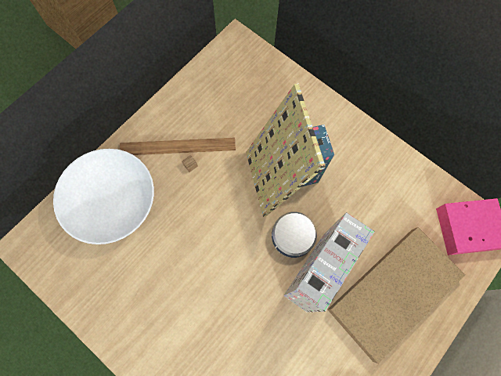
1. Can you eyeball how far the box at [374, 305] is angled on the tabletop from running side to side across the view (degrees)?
41
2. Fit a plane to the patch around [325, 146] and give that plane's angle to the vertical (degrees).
90
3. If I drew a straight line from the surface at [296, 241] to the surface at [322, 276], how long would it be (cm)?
16.9
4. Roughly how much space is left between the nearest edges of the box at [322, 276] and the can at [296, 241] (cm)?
0.5
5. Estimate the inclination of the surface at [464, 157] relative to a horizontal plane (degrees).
90
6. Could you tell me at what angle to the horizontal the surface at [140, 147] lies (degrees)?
0
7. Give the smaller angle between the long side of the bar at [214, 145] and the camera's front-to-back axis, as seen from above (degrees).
84
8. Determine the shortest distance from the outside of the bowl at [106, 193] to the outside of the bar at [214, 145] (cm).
2.5
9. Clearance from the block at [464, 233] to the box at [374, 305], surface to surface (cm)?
1.8
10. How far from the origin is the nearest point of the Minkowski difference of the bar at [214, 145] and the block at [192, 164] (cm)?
1.4
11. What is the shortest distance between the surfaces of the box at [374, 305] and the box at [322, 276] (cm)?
3.0
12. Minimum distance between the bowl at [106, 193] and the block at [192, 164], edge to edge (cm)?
7.1
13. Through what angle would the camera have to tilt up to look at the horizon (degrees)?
73
